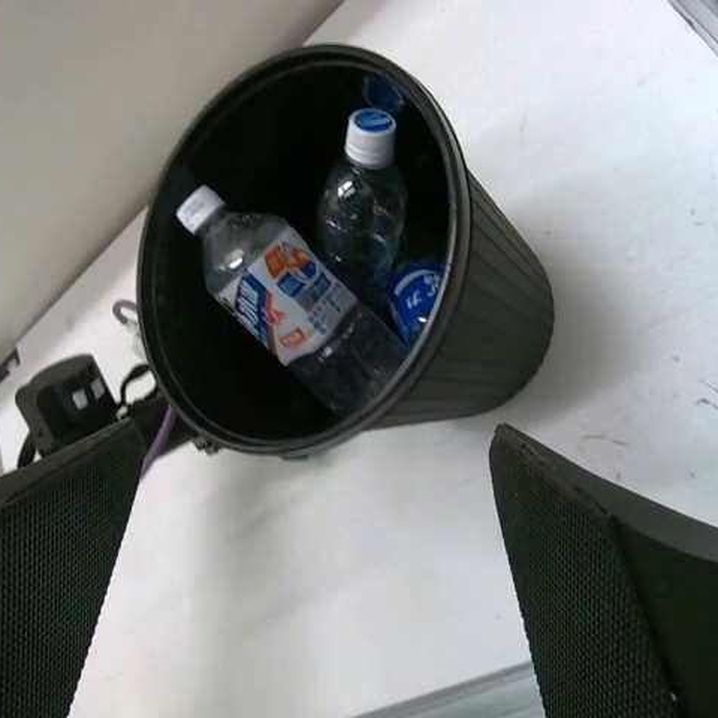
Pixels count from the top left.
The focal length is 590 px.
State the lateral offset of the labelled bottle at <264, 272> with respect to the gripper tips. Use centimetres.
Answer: left 4.4
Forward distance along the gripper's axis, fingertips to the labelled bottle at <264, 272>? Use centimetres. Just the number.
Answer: 20.9
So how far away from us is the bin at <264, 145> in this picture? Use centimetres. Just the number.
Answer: 40.3
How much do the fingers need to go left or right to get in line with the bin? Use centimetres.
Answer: left 4.7
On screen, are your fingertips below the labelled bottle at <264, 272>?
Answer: yes
